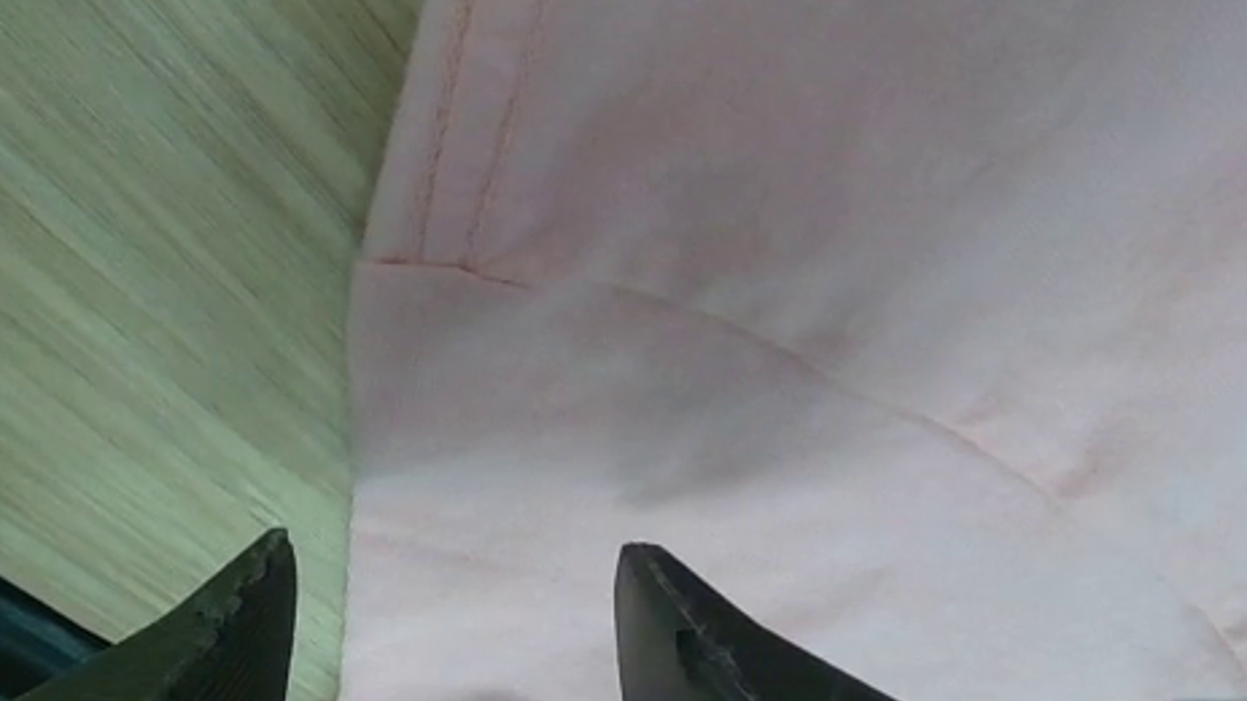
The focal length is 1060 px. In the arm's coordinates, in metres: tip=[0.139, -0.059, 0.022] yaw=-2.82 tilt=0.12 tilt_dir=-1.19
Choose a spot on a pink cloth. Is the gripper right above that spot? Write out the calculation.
Pink cloth: at (855, 230)
Spot straight below the gripper: (462, 480)
Gap right in the image ≈ 0.048 m
Gap up in the image ≈ 0.047 m
Image right, in the arm's axes = (cos(yaw), sin(yaw)) = (cos(-2.82), sin(-2.82)) = (-0.949, -0.316)
Image up, in the arm's axes = (-sin(yaw), cos(yaw)) = (0.316, -0.949)
Move = gap right * image right + gap up * image up = 0.048 * (-0.949, -0.316) + 0.047 * (0.316, -0.949) = (-0.031, -0.060) m
New position = tip + move = (0.139, -0.059) + (-0.031, -0.060) = (0.108, -0.119) m
Distance to move = sqrt((-0.031)^2 + (-0.060)^2) = 0.068 m
Lined up (within 0.02 m)? 0.068 >= 0.02, so no
